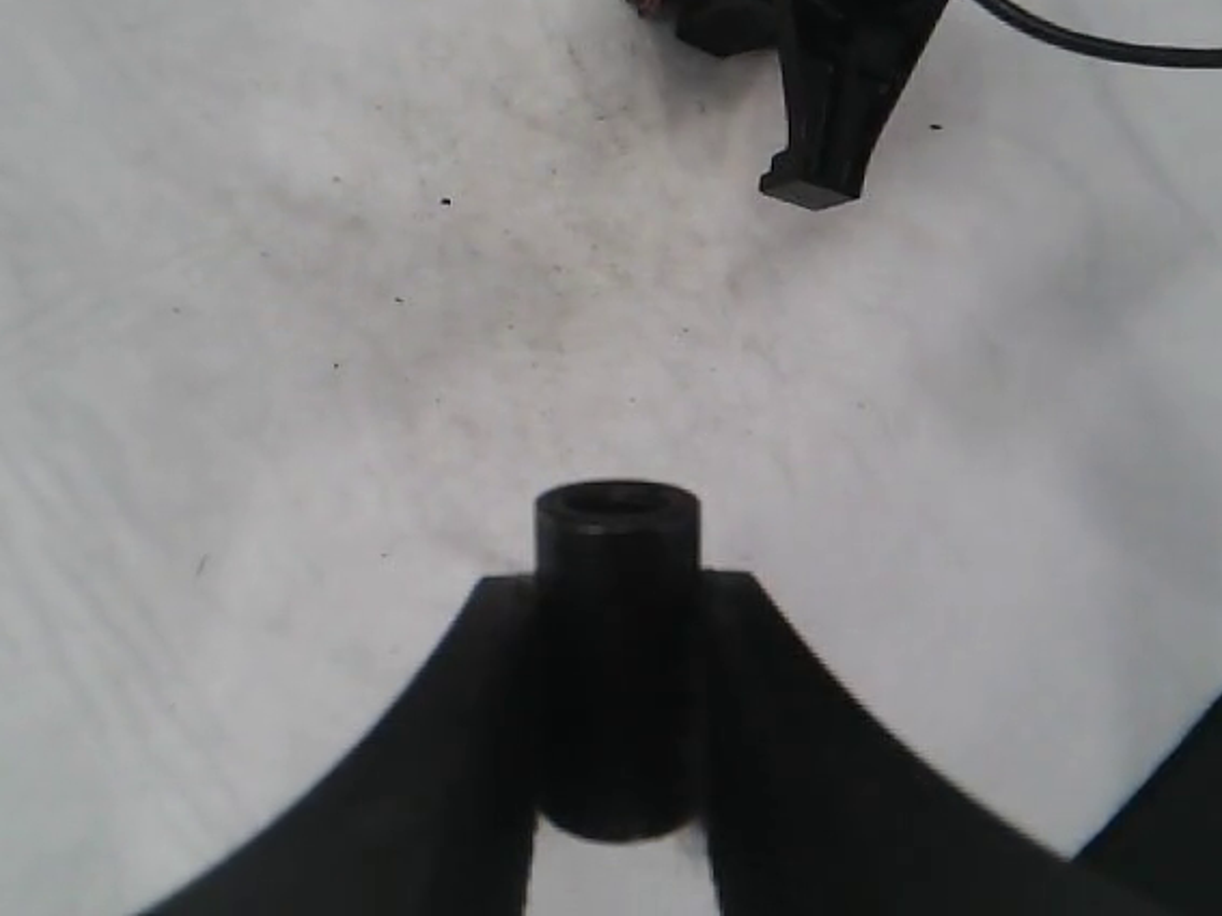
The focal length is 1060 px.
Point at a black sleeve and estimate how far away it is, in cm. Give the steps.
Position in the image: (619, 682)
Opposite edges: (618, 481), (618, 841)
Size in pixels = 841 - 481 = 360 px
Actual size ≈ 3.7 cm
Distance = focal length × actual size / size in pixels = 1060 × 3.7 / 360 = 10.9 cm
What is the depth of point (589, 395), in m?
0.322
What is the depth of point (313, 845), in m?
0.068
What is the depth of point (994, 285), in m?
0.374
